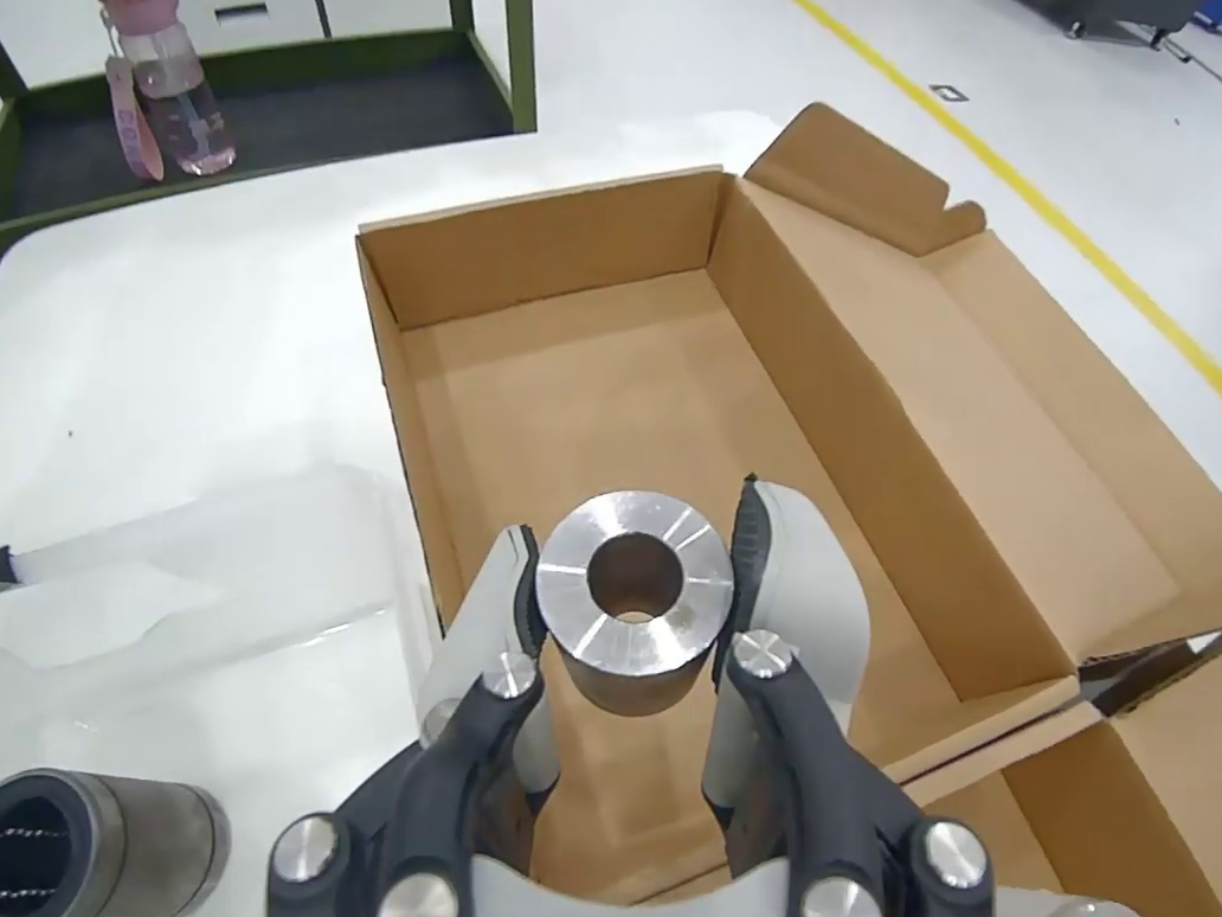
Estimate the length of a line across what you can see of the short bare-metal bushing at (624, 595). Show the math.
Physical span: about 3.8 cm
Edge pixels: (541, 552), (713, 641)
Span in the image = sqrt((713 - 541)^2 + (641 - 552)^2) = 194 px
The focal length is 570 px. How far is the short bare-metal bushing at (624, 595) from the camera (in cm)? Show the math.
Depth = focal length * physical span / span in the image = 570 * 3.8 / 194 = 11.2 cm
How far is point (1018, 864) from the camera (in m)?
0.234
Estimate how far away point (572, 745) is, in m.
0.241
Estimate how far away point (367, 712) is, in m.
0.247
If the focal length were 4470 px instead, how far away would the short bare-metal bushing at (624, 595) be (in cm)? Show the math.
Depth = focal length * physical span / span in the image = 4470 * 3.8 / 194 = 87.6 cm
